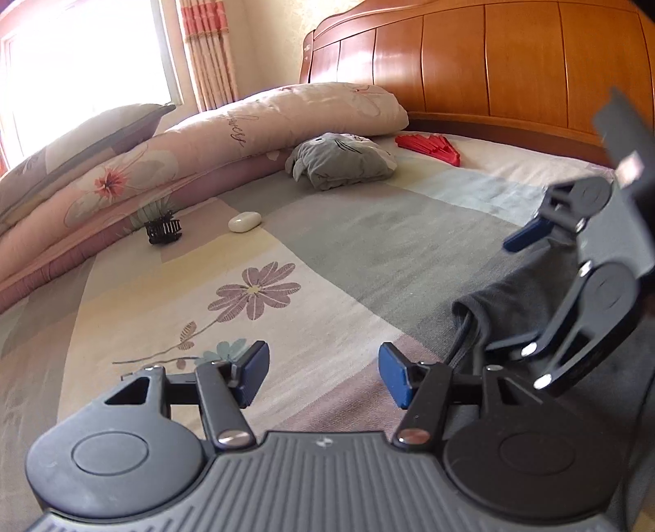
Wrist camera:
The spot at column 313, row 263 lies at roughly 36.3 cm from the camera.
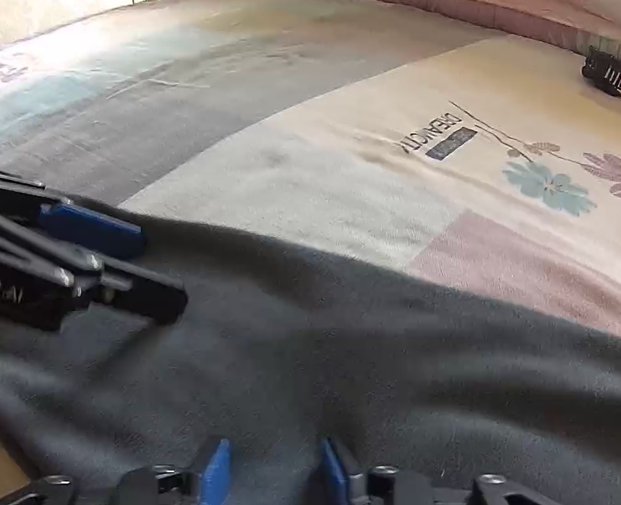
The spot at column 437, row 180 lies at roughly 31.5 cm from the camera.
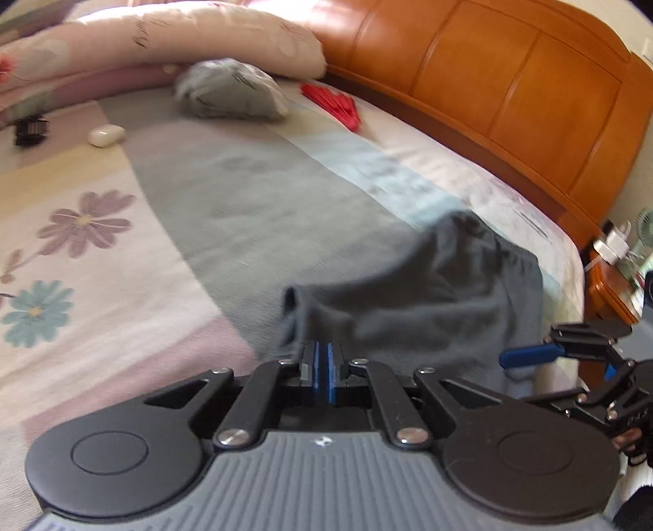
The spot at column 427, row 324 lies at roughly 24.1 cm from the camera.
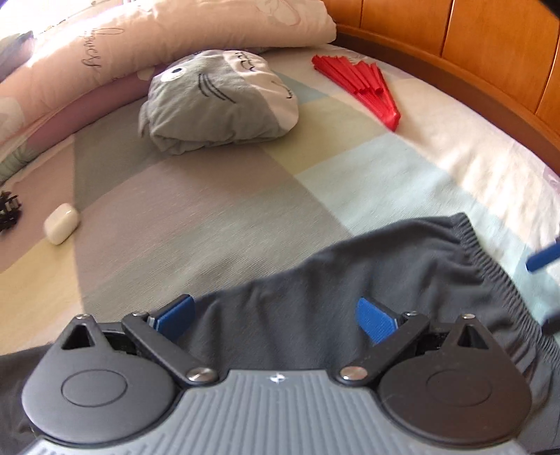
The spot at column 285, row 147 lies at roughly 29.6 cm from the camera.
